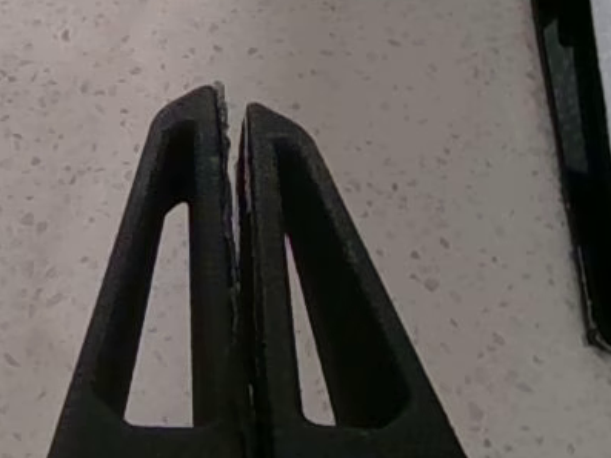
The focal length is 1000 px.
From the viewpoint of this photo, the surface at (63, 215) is 29.1 cm away.
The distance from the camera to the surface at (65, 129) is 30.6 cm.
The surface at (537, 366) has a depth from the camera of 29.3 cm.
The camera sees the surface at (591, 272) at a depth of 30.9 cm.
